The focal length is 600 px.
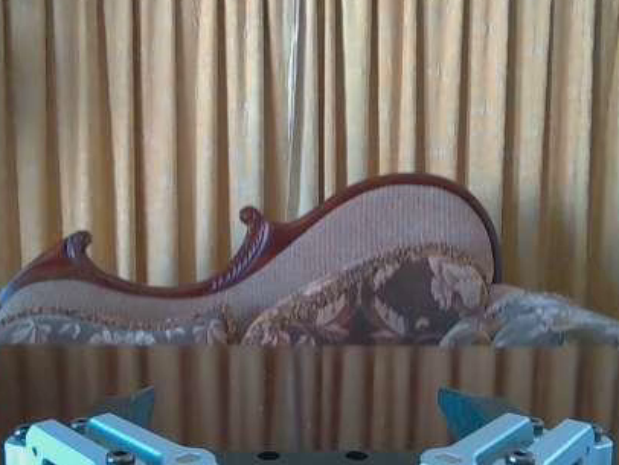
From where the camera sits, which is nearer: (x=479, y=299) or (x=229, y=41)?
(x=479, y=299)

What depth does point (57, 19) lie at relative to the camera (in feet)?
7.77

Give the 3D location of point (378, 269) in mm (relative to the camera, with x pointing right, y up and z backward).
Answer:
(192, -103, -1684)

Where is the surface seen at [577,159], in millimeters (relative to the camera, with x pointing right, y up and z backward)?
(1084, 296, -2513)

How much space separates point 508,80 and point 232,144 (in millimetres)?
1150

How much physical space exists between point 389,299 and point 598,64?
153.4 cm

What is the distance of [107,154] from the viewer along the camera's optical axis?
2417 millimetres

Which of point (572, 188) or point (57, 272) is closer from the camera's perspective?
point (57, 272)

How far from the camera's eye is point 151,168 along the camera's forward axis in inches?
94.77

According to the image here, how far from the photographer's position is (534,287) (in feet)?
8.28

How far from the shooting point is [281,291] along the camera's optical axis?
1861 millimetres

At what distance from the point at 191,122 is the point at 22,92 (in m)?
0.70

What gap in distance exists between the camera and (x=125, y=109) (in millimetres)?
2388

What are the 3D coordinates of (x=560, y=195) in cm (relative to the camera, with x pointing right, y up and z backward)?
(103.4, 14.9, -254.6)

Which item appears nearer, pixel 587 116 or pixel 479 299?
pixel 479 299

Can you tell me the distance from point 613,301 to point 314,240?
143.8cm

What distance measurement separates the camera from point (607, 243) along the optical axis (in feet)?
8.40

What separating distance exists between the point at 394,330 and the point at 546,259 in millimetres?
1178

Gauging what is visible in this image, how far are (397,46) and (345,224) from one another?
3.136 ft

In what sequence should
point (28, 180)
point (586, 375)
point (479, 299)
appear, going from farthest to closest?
1. point (28, 180)
2. point (479, 299)
3. point (586, 375)

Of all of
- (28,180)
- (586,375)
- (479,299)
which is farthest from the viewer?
(28,180)

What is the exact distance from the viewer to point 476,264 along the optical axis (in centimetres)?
173.0

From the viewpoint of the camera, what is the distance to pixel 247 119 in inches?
94.46
